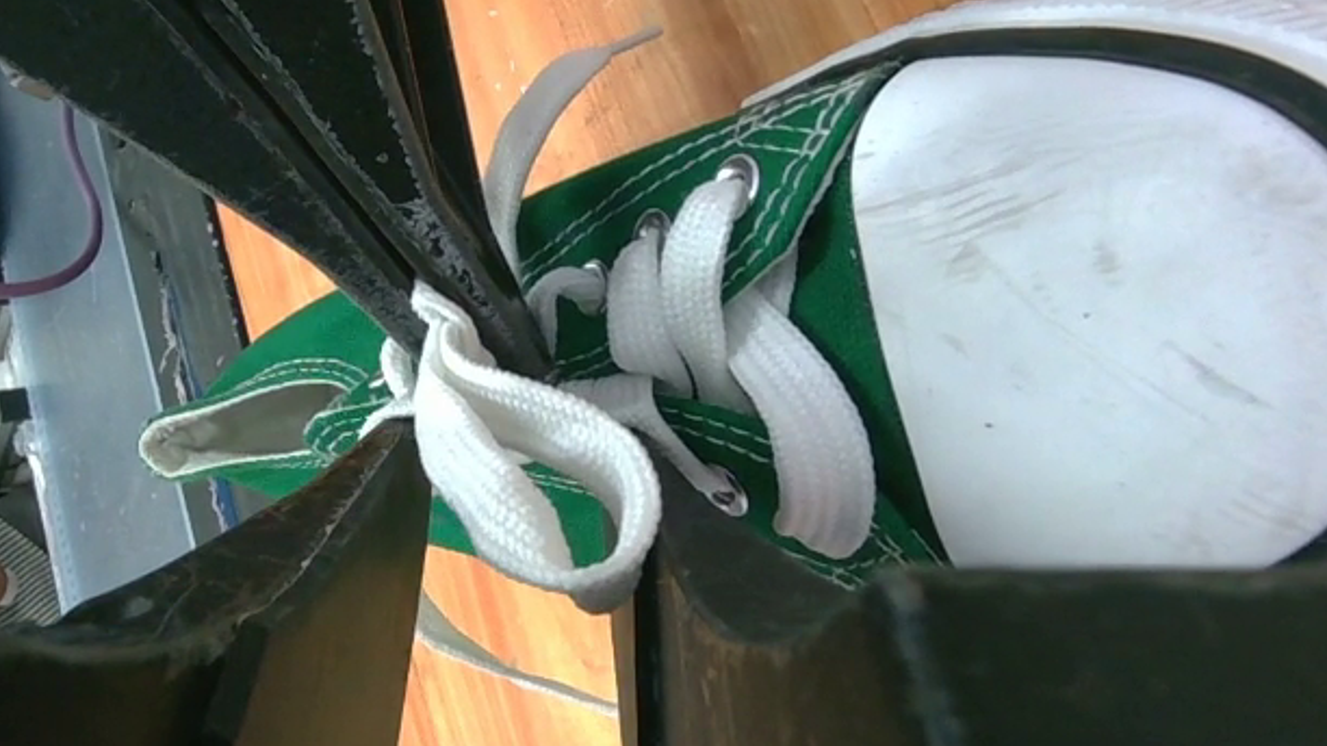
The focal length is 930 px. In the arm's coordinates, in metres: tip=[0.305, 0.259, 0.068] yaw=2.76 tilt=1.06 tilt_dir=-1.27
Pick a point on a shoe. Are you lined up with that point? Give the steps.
Shoe: pixel (1015, 309)
Where the gripper would land if lowered vertically: (738, 388)
Gap right in the picture ≈ 0.073 m
Gap up in the picture ≈ 0.025 m
Picture right, in the arm's axes = (cos(yaw), sin(yaw)) = (cos(2.76), sin(2.76)) = (-0.928, 0.372)
Picture up, in the arm's axes = (-sin(yaw), cos(yaw)) = (-0.372, -0.928)
Move = gap right × picture right + gap up × picture up = 0.073 × (-0.928, 0.372) + 0.025 × (-0.372, -0.928) = (-0.077, 0.004) m
Target = tip + move = (0.305, 0.259) + (-0.077, 0.004) = (0.228, 0.263) m
Length of the move = √((-0.077)² + 0.004²) = 0.077 m
Lined up (within 0.02 m)? 0.077 ≥ 0.02, so no
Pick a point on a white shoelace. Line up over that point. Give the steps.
White shoelace: pixel (729, 356)
Where the gripper would land if lowered vertically: (738, 388)
Gap right in the picture ≈ 0.038 m
Gap up in the picture ≈ 0.016 m
Picture right, in the arm's axes = (cos(yaw), sin(yaw)) = (cos(2.76), sin(2.76)) = (-0.928, 0.372)
Picture up, in the arm's axes = (-sin(yaw), cos(yaw)) = (-0.372, -0.928)
Move = gap right × picture right + gap up × picture up = 0.038 × (-0.928, 0.372) + 0.016 × (-0.372, -0.928) = (-0.041, -0.001) m
Target = tip + move = (0.305, 0.259) + (-0.041, -0.001) = (0.264, 0.258) m
Length of the move = √((-0.041)² + (-0.001)²) = 0.041 m
Lined up before moving (within 0.02 m)? 0.041 ≥ 0.02, so no
